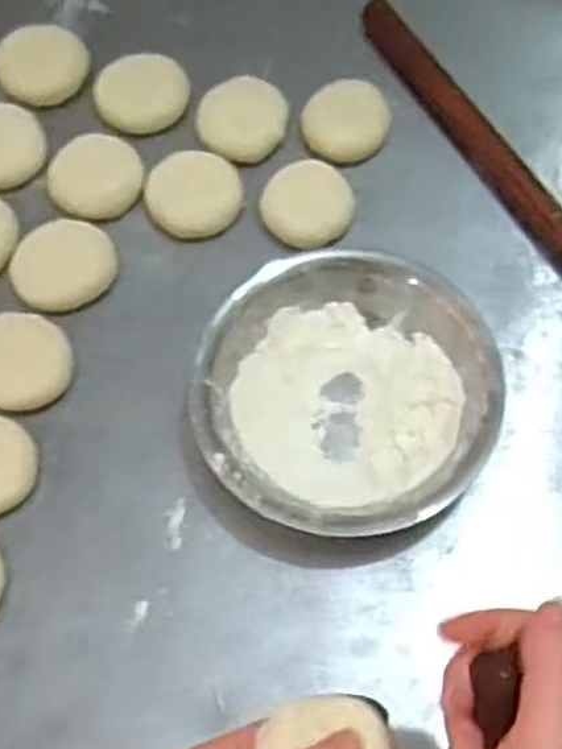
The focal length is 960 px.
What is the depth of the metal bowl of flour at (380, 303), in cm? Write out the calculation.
Edges: (188, 393), (506, 393)
Real span ≈ 20.5 cm
Span in pixels = 506 − 188 = 318 px
Distance = focal length × real span ÷ span in pixels = 960 × 20.5 ÷ 318 = 61.9 cm
